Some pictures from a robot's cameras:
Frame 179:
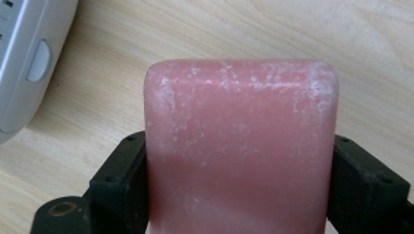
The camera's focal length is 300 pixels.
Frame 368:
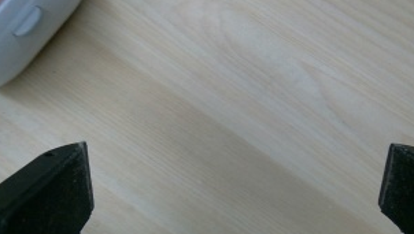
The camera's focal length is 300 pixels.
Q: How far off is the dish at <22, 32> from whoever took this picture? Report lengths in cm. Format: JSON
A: {"answer_cm": 17.5}
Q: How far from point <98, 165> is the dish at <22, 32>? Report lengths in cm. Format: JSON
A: {"answer_cm": 9.3}
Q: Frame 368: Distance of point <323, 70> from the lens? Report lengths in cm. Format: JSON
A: {"answer_cm": 21.3}
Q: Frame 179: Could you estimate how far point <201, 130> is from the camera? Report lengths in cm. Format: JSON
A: {"answer_cm": 7.3}
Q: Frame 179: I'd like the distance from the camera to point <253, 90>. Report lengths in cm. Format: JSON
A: {"answer_cm": 7.0}
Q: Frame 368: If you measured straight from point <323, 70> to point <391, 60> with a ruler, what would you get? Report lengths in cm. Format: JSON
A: {"answer_cm": 5.0}
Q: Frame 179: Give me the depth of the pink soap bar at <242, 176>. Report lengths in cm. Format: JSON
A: {"answer_cm": 7.3}
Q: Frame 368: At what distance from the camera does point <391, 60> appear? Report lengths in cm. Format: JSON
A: {"answer_cm": 21.4}
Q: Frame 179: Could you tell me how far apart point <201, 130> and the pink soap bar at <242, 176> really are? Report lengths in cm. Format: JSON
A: {"answer_cm": 1.5}
